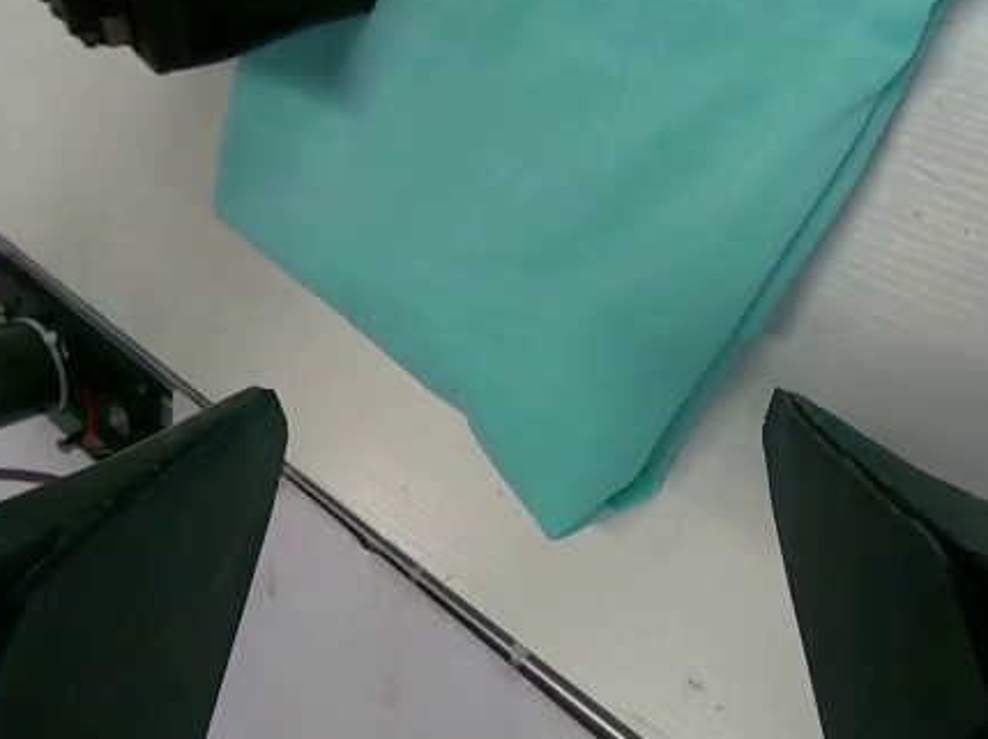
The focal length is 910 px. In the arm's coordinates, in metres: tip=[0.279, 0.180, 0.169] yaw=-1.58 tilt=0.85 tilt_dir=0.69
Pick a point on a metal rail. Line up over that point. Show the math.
Metal rail: at (514, 654)
Where the gripper would land: (847, 252)
Offset right in the image: about -0.135 m
Offset up in the image: about -0.204 m
Image right, in the arm's axes = (cos(yaw), sin(yaw)) = (cos(-1.58), sin(-1.58)) = (-0.009, -1.000)
Image up, in the arm's axes = (-sin(yaw), cos(yaw)) = (1.000, -0.009)
Move = offset right * image right + offset up * image up = -0.135 * (-0.009, -1.000) + (-0.204) * (1.000, -0.009) = (-0.203, 0.137) m
Target = tip + move = (0.279, 0.180) + (-0.203, 0.137) = (0.076, 0.317) m
Length of the move = sqrt((-0.203)^2 + 0.137^2) = 0.245 m
Lined up already (within 0.02 m)? 0.245 >= 0.02, so no
